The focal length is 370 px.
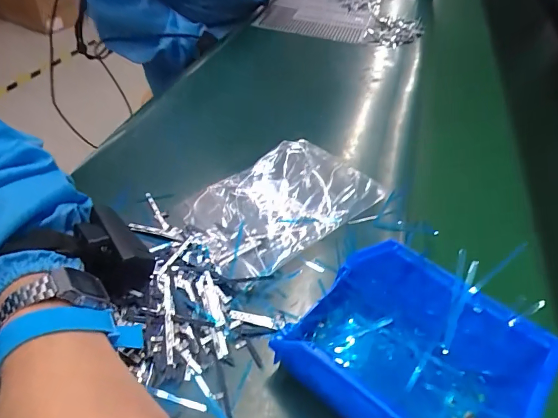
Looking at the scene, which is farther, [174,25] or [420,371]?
[174,25]

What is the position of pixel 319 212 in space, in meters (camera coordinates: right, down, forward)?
(0.041, 0.004, 0.370)

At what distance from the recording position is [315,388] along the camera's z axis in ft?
0.821

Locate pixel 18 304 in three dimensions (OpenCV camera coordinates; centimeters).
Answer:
(-15.6, 5.7, 22.4)

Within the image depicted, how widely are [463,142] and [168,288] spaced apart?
1061 mm

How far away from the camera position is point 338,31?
2.632ft

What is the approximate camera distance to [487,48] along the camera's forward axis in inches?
41.35

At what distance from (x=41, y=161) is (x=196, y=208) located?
13.8 cm

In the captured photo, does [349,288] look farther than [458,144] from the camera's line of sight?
No

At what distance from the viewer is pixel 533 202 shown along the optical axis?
0.985 meters

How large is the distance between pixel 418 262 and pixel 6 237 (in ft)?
0.912

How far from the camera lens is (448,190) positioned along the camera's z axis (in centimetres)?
114.2

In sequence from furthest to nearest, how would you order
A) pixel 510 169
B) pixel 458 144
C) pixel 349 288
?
pixel 458 144
pixel 510 169
pixel 349 288

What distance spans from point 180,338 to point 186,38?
1.903 ft

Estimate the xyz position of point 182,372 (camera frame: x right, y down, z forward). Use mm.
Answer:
(-68, 115, 263)

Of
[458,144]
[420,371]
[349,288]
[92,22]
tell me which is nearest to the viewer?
[420,371]

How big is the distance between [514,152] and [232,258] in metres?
0.926

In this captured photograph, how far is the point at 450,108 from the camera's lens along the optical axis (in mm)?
1073

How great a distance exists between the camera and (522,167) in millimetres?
974

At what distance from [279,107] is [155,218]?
0.696 metres

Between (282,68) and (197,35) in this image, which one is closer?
(197,35)

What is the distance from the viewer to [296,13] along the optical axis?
0.812 meters

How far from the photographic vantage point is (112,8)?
65.4 cm
